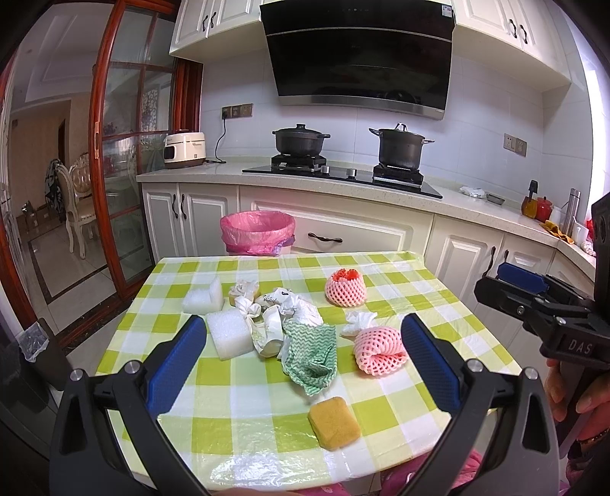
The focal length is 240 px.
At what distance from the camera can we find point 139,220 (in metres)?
1.35

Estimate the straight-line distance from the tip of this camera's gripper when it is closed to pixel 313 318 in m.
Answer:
0.26

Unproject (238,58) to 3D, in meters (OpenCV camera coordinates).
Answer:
(-0.451, -1.326, 1.174)

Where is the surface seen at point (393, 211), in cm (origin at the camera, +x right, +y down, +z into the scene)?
(29.6, -13.1, 73.3)

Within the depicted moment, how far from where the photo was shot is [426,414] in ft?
0.83

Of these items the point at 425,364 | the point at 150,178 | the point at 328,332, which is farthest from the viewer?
the point at 150,178

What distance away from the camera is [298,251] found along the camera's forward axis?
92.5 centimetres

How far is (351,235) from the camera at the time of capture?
0.82m

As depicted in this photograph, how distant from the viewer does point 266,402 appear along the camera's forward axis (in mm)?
282

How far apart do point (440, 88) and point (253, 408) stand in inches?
52.08

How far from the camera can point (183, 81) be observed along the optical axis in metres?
1.25

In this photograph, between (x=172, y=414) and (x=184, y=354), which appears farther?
(x=172, y=414)

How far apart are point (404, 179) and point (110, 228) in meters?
1.61

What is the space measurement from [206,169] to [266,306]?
2.994ft

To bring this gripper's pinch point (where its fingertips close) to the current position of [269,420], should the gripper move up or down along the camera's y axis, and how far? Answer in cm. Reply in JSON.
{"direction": "down", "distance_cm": 19.3}

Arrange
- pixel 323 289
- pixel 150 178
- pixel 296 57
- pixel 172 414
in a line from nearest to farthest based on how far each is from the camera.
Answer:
1. pixel 172 414
2. pixel 323 289
3. pixel 296 57
4. pixel 150 178

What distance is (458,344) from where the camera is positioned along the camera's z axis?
1.232 feet

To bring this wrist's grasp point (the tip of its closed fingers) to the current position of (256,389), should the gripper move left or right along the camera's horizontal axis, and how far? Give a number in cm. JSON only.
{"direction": "left", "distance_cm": 7.1}

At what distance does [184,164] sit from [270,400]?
138.0 centimetres

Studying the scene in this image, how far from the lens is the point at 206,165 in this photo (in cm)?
126.9

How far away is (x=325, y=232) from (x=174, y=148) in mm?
1064

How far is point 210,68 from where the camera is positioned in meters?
1.26

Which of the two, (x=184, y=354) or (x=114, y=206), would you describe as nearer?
(x=184, y=354)

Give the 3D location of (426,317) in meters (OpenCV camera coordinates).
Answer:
(0.271, 0.147, 0.457)

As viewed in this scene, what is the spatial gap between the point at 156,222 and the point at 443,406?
1470 mm

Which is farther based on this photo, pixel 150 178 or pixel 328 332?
pixel 150 178

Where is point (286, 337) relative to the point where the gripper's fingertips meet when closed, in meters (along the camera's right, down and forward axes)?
(-0.025, 0.090, 0.193)
